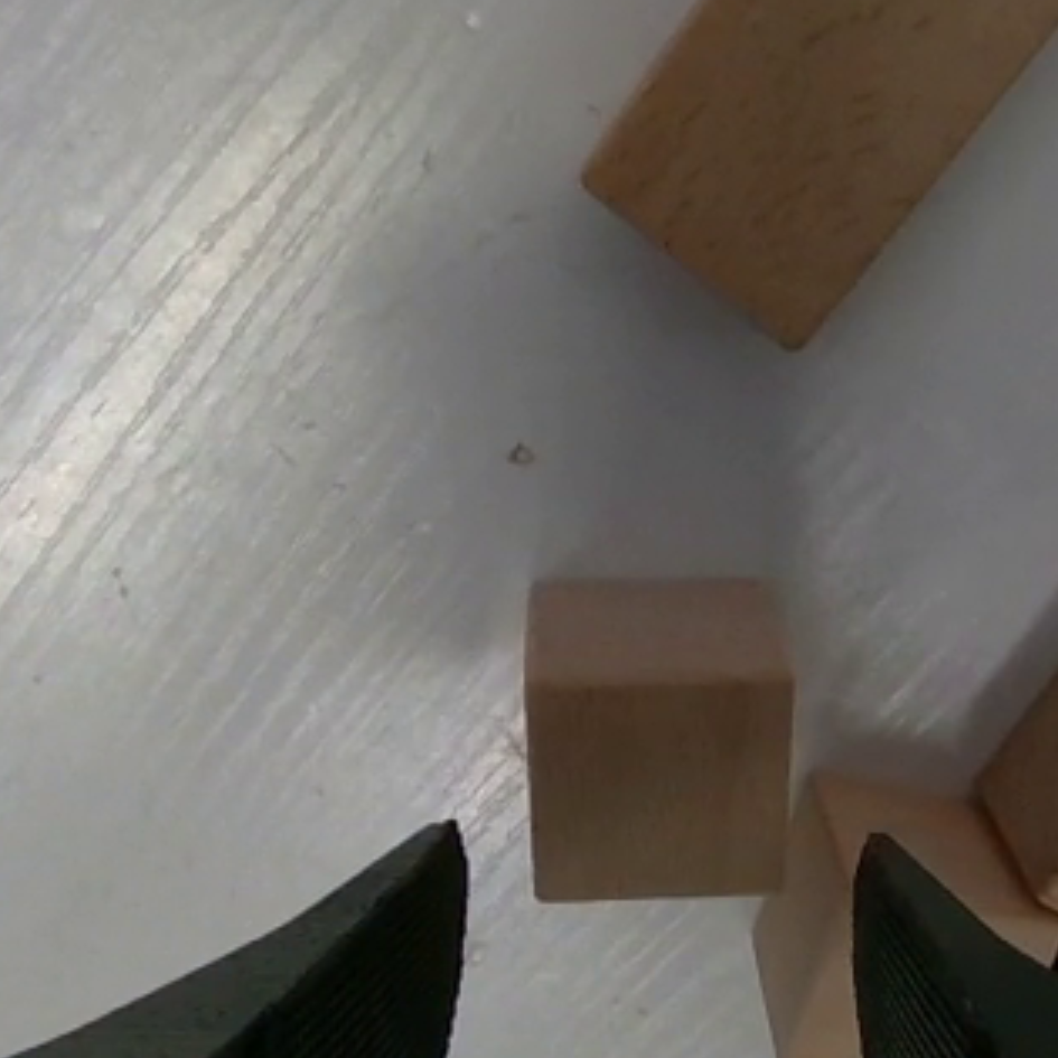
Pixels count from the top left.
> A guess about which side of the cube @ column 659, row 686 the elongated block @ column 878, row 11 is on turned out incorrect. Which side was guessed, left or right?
left
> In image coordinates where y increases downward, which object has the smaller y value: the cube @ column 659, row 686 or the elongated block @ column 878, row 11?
the elongated block
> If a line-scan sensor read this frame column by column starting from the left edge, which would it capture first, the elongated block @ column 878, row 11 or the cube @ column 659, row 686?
the cube
